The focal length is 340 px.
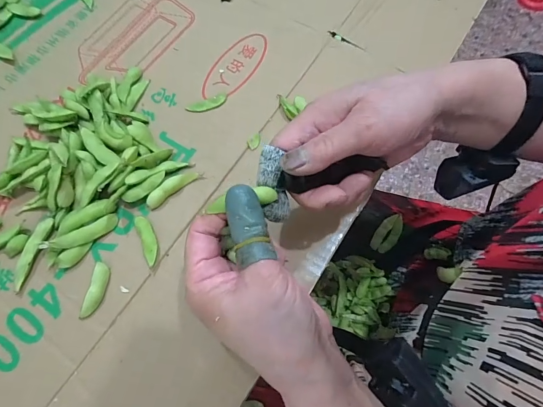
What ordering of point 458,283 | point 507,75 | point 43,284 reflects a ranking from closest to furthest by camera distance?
point 507,75 < point 43,284 < point 458,283

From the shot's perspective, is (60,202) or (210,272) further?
(60,202)

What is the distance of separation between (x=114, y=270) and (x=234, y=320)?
0.458ft

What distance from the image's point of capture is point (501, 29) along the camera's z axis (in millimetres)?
1257

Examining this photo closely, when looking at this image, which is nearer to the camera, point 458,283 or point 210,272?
point 210,272

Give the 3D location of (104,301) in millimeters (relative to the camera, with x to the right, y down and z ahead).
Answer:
(-133, 78, 265)

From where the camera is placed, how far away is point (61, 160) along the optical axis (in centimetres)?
27.5

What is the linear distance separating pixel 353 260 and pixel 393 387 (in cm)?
29.1

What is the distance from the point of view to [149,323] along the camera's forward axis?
260 mm

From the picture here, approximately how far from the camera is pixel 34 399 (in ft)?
0.788

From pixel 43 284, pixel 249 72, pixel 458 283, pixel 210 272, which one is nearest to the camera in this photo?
pixel 210 272

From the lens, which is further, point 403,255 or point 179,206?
point 403,255

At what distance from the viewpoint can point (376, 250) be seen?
0.488 metres

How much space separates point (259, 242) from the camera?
19.9 centimetres

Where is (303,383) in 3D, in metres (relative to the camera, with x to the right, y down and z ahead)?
(0.017, 0.097, 0.181)

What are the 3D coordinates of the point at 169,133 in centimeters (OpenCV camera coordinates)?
(-9.8, -6.6, 32.4)

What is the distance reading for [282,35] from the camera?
0.370 meters

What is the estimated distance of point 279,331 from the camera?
17.9 centimetres

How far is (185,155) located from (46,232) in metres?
0.133

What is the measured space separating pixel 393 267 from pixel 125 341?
35.8 cm

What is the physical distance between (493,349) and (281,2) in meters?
0.383

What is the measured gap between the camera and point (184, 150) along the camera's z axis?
0.316 metres

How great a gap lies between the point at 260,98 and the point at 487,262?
252 millimetres
